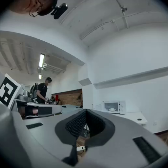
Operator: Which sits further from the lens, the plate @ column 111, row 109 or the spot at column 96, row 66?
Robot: spot at column 96, row 66
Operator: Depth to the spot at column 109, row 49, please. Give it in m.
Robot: 1.137
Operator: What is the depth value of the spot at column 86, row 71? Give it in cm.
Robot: 137.6
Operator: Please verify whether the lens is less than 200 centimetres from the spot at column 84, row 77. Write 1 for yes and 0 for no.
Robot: 1
